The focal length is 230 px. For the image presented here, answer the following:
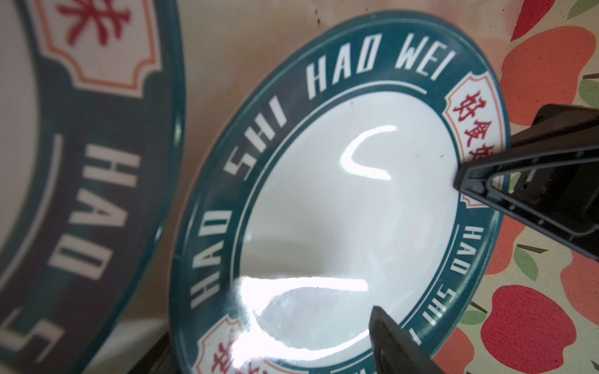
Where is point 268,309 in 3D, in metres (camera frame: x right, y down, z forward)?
(-0.014, 0.049, 0.095)

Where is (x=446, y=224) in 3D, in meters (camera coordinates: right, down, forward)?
(0.091, 0.022, 0.146)

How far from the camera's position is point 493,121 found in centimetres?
11.9

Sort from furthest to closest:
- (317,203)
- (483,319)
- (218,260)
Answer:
1. (483,319)
2. (317,203)
3. (218,260)

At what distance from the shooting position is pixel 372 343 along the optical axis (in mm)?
95

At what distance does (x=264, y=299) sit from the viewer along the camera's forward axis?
0.304ft

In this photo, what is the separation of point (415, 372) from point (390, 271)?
0.078m

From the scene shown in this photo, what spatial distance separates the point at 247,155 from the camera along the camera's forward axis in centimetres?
6.8

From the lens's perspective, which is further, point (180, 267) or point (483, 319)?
point (483, 319)

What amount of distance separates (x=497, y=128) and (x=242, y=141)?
0.429 ft

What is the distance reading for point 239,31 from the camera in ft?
0.253

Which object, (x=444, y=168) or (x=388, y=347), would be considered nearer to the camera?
(x=388, y=347)

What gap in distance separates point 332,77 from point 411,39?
0.032 metres

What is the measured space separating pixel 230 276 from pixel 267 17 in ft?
0.293

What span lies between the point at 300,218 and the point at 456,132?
90 mm

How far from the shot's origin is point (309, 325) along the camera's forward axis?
11.1 centimetres

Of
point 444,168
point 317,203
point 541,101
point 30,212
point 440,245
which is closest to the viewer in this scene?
point 30,212

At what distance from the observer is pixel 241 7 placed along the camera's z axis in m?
0.076

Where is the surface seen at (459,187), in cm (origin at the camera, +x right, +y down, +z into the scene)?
(8.7, 0.0, 13.1)

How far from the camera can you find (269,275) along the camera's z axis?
3.60 inches

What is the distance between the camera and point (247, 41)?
0.080 m

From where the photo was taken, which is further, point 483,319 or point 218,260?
point 483,319
